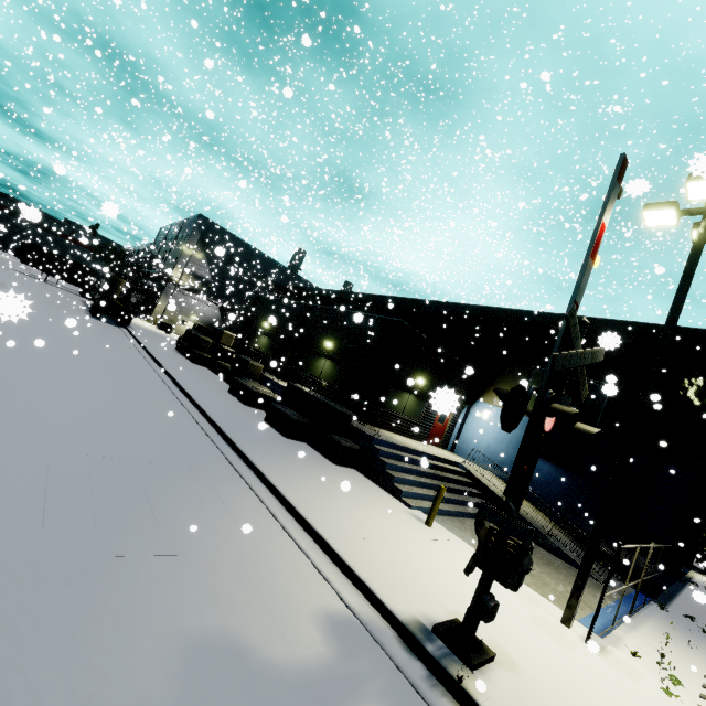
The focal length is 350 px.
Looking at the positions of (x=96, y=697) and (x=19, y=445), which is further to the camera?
(x=19, y=445)

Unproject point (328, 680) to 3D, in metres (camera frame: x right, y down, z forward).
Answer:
(-0.28, 3.65, 3.94)

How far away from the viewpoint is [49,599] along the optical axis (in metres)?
3.50

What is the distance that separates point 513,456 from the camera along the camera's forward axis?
745 inches

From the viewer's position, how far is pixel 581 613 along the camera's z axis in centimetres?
870

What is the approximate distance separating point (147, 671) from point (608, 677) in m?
7.27

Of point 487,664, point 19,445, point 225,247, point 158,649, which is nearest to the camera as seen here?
point 158,649

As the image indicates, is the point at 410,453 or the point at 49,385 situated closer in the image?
the point at 49,385

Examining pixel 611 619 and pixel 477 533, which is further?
pixel 611 619

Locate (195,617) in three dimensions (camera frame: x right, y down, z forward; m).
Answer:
(-1.79, 3.01, 4.02)

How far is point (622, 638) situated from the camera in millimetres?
8359

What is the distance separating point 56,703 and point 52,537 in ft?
7.02

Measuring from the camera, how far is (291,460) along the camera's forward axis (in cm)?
1080

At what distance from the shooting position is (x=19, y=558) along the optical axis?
3.81m

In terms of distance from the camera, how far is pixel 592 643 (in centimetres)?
487

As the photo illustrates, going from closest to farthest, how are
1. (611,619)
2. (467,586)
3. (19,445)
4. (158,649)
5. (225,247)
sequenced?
(158,649), (19,445), (467,586), (611,619), (225,247)

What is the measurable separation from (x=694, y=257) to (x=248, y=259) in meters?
48.0

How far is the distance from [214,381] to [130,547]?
15.9 metres

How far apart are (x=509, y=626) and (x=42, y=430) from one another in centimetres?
940

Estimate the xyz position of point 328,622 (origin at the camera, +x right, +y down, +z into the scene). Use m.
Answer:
(-0.34, 3.70, 4.84)

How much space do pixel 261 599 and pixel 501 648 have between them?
3833 millimetres

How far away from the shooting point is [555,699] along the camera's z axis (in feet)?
15.8

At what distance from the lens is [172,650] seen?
3516 millimetres
